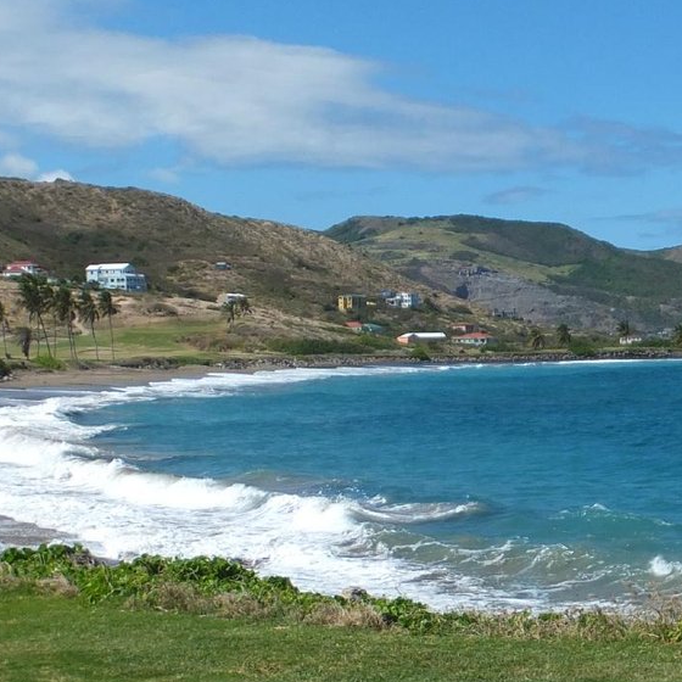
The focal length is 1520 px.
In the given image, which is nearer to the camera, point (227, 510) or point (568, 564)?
point (568, 564)

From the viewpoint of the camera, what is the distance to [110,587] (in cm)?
1868

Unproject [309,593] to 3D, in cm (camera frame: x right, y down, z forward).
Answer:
(-41, 323, 1937)

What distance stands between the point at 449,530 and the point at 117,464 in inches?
527

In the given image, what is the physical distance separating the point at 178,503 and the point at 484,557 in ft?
37.2

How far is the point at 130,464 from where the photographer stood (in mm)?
46872

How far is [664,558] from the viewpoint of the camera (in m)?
27.3

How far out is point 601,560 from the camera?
27.1 meters

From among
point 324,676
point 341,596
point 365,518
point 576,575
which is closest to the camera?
point 324,676

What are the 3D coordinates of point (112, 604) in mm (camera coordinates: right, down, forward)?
(-2686, 3112, 18044)

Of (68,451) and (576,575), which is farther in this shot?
(68,451)

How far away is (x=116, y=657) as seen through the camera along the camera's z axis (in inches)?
593

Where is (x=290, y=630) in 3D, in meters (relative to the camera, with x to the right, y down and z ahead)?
(-0.56, 3.14, 16.46)

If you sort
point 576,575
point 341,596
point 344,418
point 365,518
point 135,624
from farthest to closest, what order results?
1. point 344,418
2. point 365,518
3. point 576,575
4. point 341,596
5. point 135,624

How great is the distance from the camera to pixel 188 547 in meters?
28.6

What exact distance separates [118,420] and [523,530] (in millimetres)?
43259

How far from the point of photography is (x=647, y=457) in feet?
170

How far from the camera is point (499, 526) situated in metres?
33.0

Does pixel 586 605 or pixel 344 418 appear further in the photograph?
pixel 344 418

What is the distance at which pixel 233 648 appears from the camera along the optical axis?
609 inches

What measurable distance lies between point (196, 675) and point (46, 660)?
1634 millimetres

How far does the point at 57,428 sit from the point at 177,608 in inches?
1858

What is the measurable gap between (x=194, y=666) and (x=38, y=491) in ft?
83.7
